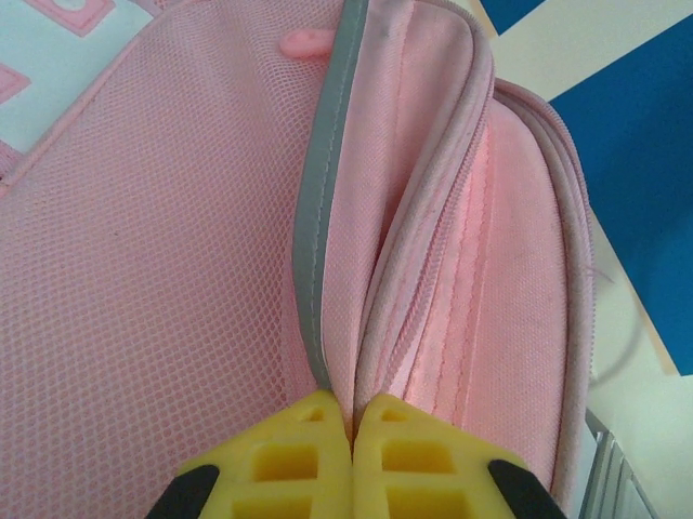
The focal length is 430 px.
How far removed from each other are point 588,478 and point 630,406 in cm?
14.3

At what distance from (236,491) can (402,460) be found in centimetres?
2.8

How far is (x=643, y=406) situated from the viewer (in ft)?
2.055

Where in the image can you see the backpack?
[162,249]

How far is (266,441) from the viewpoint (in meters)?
0.071

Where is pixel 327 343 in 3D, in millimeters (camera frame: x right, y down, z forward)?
(-4, 19, 93)

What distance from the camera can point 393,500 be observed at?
0.185 feet

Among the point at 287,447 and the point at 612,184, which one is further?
the point at 612,184

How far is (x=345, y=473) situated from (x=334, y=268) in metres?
0.049

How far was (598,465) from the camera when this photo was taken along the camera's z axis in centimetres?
60.2

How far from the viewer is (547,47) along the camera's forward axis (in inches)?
21.51

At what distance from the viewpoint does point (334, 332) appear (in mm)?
94

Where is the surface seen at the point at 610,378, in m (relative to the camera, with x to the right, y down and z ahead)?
(0.400, 0.186, 0.641)

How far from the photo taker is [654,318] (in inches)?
22.83

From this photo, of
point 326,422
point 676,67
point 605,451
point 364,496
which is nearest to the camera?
point 364,496

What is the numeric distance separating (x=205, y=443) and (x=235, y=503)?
6.7 centimetres

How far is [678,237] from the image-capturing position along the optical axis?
0.535 meters

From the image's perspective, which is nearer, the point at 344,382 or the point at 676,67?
the point at 344,382
